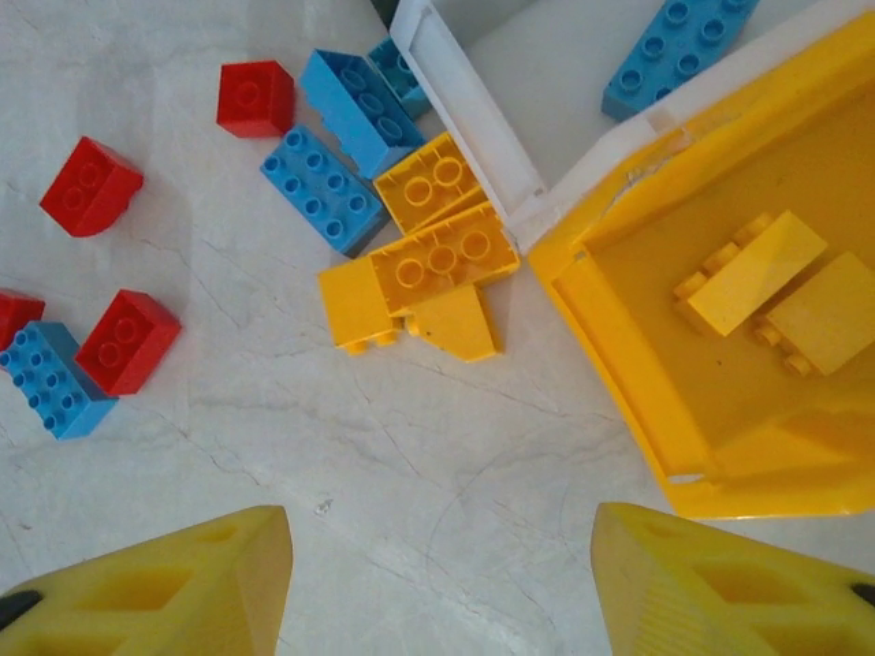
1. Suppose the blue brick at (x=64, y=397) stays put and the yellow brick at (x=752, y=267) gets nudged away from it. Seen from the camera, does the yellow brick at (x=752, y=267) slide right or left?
Right.
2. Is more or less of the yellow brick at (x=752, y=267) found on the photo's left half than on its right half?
Less.
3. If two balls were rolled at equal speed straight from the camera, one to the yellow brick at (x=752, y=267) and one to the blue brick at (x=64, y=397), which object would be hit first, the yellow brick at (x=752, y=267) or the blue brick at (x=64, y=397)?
The yellow brick.
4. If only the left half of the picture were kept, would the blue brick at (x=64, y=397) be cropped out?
No.
